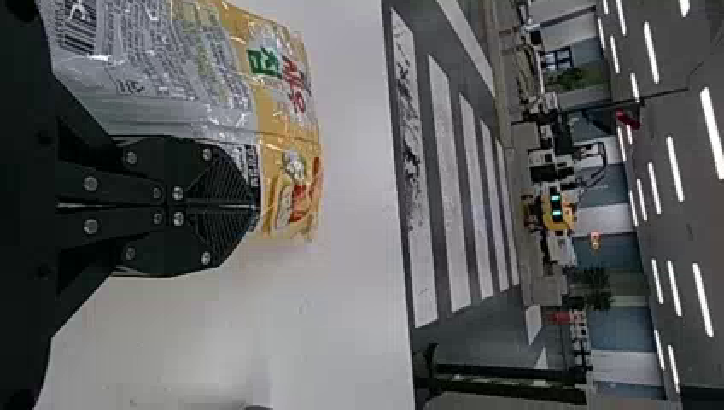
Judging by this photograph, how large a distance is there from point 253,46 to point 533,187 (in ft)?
29.445

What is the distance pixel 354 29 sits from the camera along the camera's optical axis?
516 millimetres

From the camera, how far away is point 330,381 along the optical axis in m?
0.366

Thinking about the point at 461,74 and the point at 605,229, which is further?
the point at 605,229

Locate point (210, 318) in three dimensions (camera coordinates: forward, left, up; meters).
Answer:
(0.262, 0.111, -0.082)

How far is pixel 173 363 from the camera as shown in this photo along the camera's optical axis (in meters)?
0.234

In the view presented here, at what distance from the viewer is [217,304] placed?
0.268 meters

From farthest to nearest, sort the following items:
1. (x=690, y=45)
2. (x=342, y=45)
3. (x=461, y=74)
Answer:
(x=690, y=45) → (x=461, y=74) → (x=342, y=45)

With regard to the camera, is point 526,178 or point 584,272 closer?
point 526,178

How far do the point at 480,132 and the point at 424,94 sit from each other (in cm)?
196.7

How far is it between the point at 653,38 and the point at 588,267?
21.031ft

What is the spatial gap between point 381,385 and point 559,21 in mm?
13133

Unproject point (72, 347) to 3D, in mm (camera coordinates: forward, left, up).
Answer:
(191, 153, -75)

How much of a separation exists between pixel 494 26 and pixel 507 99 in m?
1.426

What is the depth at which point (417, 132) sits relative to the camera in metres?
2.784

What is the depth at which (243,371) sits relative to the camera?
0.280 metres

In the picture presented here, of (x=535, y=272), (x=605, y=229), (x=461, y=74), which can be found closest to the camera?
(x=461, y=74)

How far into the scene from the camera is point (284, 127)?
0.263 m

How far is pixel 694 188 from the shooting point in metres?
5.892

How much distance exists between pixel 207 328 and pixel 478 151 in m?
4.572

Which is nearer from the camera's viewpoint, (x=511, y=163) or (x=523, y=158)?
(x=511, y=163)

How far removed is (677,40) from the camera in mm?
5558

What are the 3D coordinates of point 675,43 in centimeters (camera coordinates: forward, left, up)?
(562.4, -469.9, 244.6)
